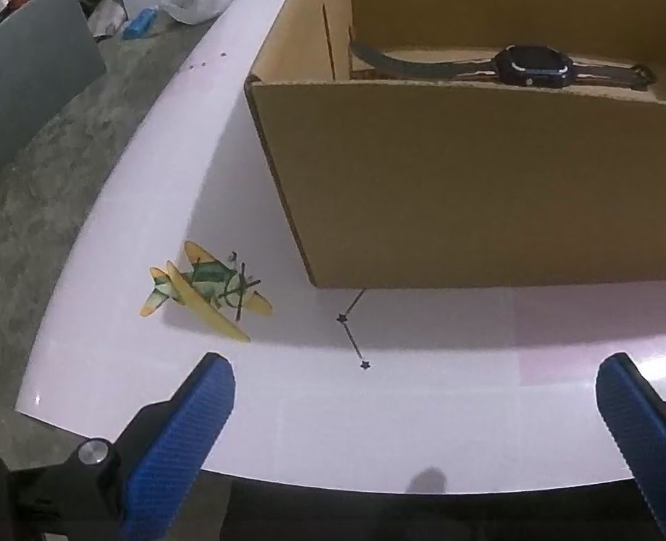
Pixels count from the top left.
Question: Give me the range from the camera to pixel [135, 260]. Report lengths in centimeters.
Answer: 23.2

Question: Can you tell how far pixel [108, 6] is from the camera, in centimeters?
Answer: 147.9

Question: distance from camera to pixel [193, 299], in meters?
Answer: 0.214

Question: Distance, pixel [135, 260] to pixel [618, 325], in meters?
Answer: 0.248

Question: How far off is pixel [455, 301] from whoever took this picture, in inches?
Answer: 7.6

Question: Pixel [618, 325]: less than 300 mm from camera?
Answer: yes

